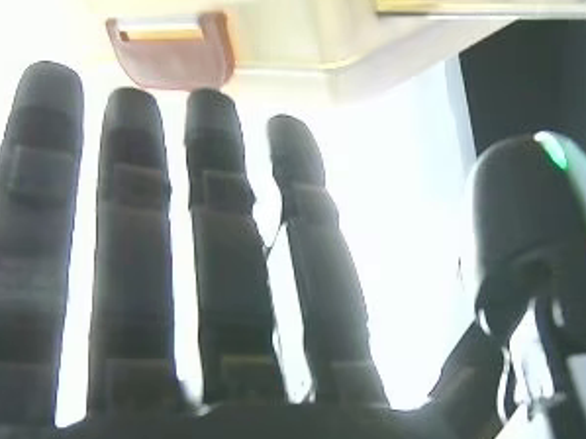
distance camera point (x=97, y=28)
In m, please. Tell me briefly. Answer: It's roughly 0.289 m from the lens.
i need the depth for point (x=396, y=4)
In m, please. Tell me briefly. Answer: The depth is 0.220 m.
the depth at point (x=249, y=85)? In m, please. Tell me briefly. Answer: Looks like 0.246 m.
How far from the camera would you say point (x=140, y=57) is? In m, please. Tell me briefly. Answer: About 0.275 m from the camera.
